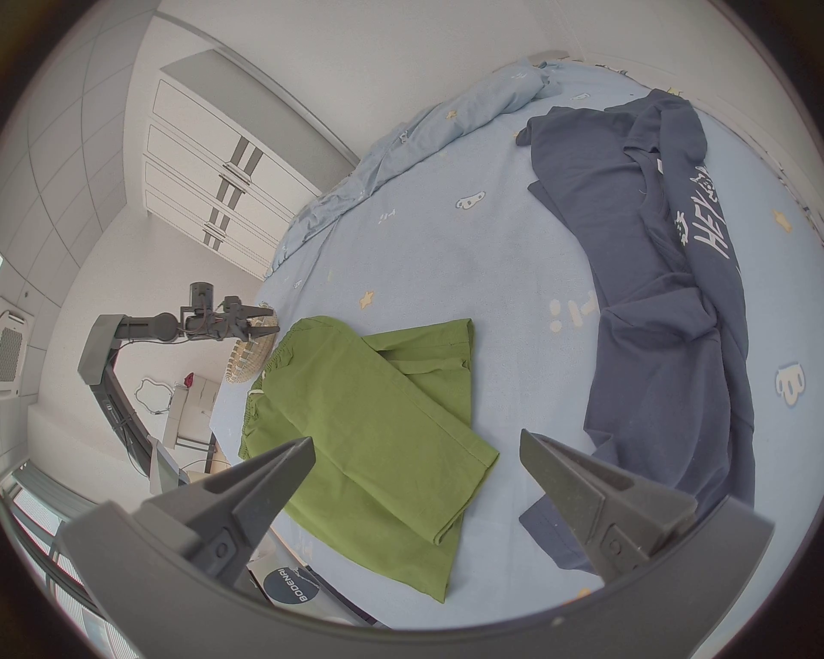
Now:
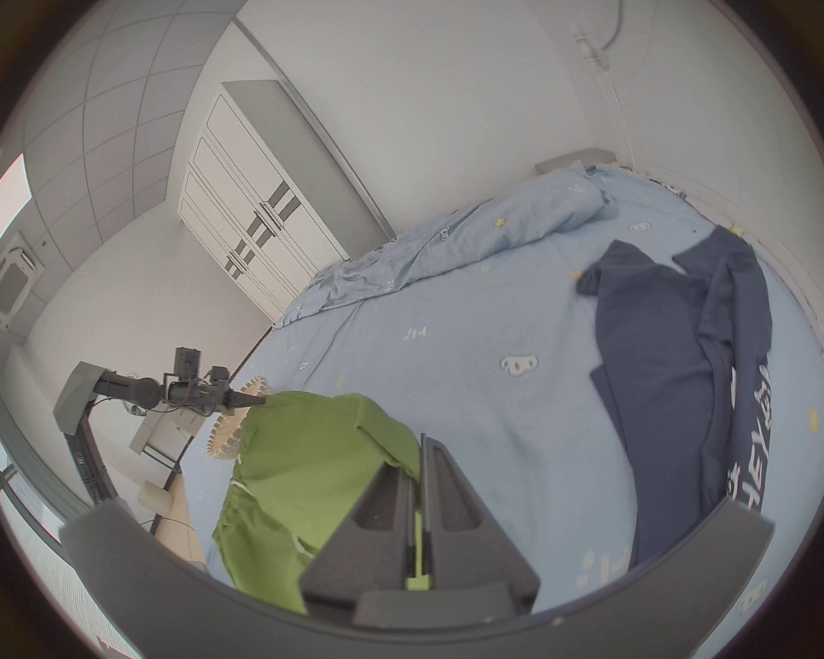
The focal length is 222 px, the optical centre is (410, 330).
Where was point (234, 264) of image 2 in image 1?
[212, 235]
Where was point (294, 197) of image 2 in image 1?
[255, 149]
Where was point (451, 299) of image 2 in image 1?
[414, 183]
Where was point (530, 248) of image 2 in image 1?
[480, 130]
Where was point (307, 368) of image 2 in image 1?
[300, 283]
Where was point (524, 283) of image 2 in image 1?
[474, 153]
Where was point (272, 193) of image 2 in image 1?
[233, 152]
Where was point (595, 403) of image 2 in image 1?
[534, 205]
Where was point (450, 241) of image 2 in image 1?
[409, 141]
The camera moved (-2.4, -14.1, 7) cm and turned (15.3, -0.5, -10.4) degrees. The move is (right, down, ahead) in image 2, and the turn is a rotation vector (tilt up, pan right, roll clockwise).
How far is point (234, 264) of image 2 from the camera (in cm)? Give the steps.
Match in image 1: (212, 235)
Lens distortion: too large to triangulate
Depth: about 176.6 cm
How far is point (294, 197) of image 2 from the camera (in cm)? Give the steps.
Match in image 1: (255, 149)
Lens distortion: too large to triangulate
Depth: about 113.5 cm
